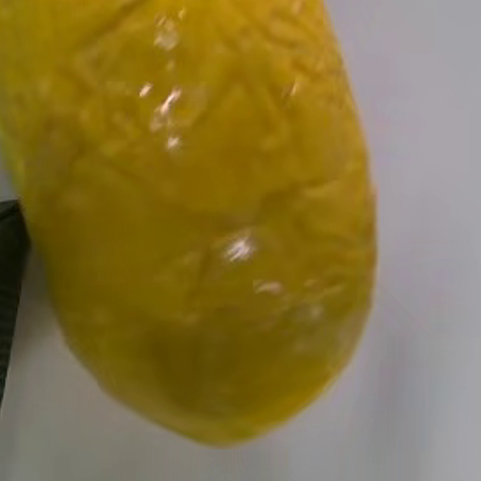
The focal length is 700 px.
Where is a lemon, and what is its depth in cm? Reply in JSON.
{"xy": [184, 149], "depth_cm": 7.3}
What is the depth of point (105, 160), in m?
0.07
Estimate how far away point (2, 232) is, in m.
0.08
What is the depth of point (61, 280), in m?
0.08
